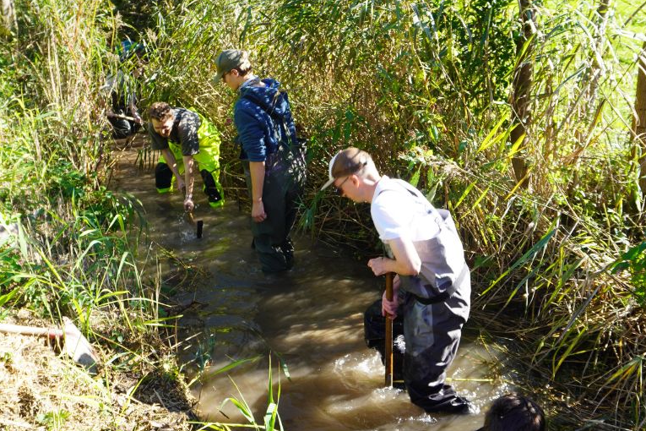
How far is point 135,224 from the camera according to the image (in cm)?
600

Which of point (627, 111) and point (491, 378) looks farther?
point (627, 111)

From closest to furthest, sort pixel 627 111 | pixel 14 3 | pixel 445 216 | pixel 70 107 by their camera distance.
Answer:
pixel 445 216 → pixel 627 111 → pixel 70 107 → pixel 14 3

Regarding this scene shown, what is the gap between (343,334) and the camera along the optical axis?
14.7 ft

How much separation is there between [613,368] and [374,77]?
2.43 metres

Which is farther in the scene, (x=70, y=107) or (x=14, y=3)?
(x=14, y=3)

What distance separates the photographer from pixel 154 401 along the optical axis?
374cm

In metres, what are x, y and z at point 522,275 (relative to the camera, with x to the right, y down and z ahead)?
(1.28, 0.38, 4.21)

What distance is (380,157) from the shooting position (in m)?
4.81

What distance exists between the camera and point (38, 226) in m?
4.74

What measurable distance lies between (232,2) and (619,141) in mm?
3422

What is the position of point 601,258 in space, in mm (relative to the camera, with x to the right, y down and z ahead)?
(1527, 234, 3597)

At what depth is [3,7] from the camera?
7.59 metres

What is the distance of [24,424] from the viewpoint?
3.10 metres

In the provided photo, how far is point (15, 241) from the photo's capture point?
156 inches

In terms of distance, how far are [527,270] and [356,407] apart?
1.35 metres

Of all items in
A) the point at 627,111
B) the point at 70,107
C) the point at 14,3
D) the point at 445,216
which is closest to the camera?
the point at 445,216

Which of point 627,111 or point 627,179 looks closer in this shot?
point 627,179

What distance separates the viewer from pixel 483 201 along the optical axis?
4.16 metres

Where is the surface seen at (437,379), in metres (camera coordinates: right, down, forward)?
(0.61, 0.88, 3.52)

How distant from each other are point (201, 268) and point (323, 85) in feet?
5.78

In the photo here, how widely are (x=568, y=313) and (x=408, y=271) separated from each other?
1.23 meters

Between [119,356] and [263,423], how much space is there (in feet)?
3.10
